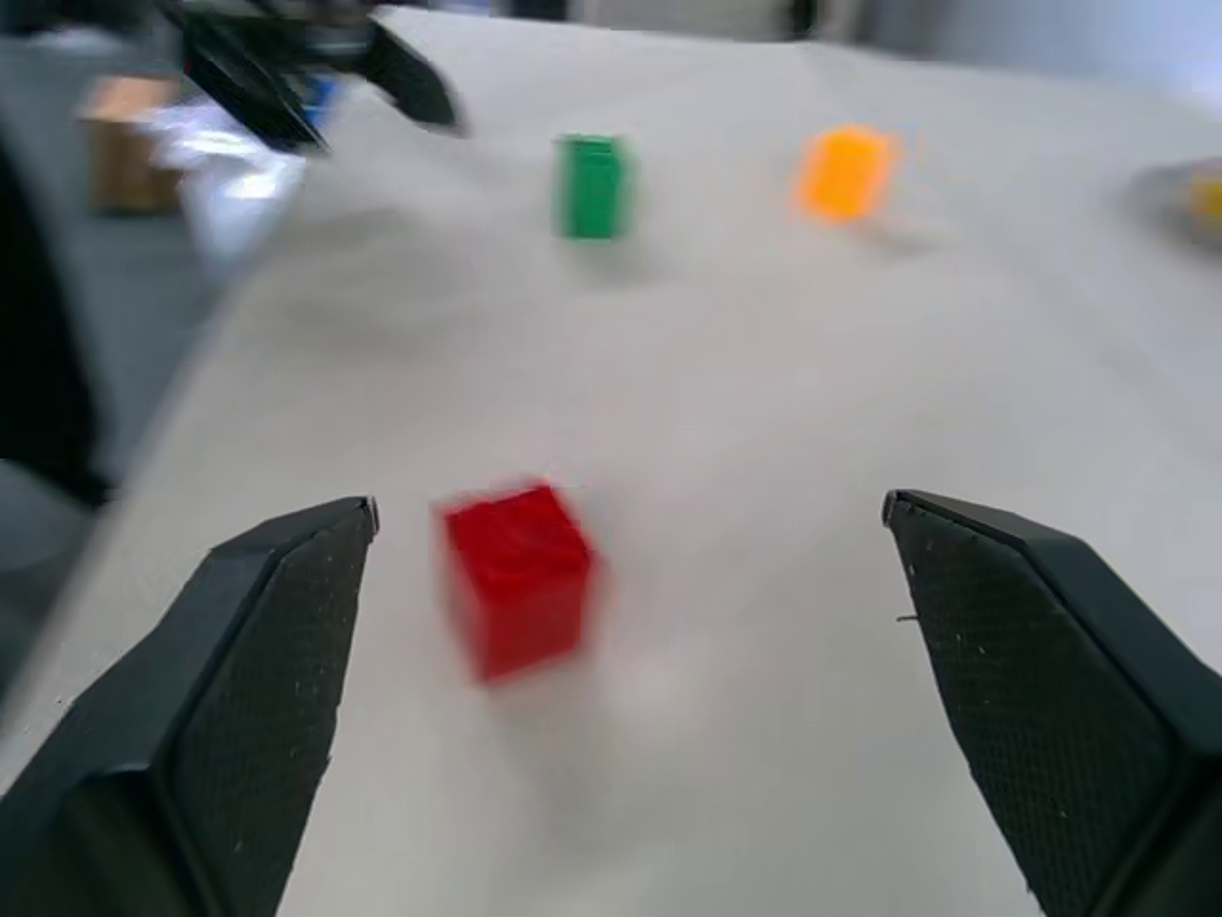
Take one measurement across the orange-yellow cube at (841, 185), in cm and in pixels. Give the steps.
True size ≈ 5.2 cm
Endpoints: (830, 219), (860, 128)
Size in pixels = √((860 - 830)² + (219 - 128)²) = 96 px
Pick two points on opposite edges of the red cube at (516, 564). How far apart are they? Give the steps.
True size ≈ 4.4 cm
Endpoints: (498, 498), (543, 660)
Size in pixels = √((543 - 498)² + (660 - 498)²) = 168 px
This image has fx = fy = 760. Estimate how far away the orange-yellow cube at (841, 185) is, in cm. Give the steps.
Distance = focal length × true size / size in pixels = 760 × 5.2 / 96 = 41.2 cm
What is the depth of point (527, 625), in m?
0.181
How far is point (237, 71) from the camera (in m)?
0.301
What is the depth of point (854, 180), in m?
0.423
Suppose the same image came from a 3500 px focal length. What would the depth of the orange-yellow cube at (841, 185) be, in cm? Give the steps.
Distance = focal length × true size / size in pixels = 3500 × 5.2 / 96 = 189.6 cm
